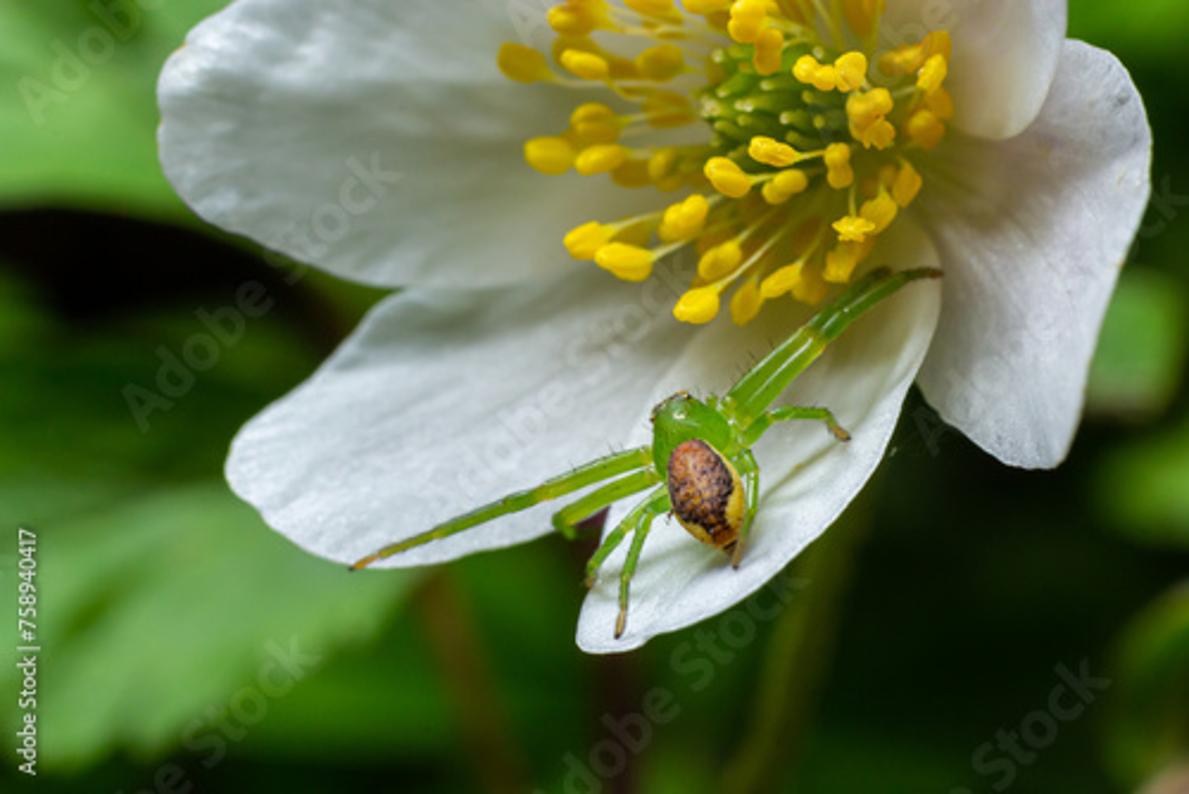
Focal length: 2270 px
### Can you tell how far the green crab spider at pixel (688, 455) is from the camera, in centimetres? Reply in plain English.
Close to 6.0 centimetres.

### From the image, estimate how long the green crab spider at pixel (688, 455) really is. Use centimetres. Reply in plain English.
1.8 centimetres, roughly.

